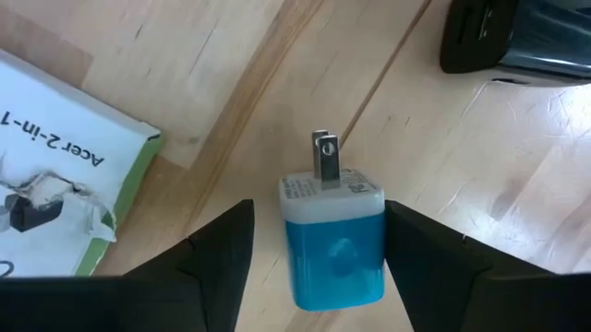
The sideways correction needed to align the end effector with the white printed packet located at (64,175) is 8 cm to the left.
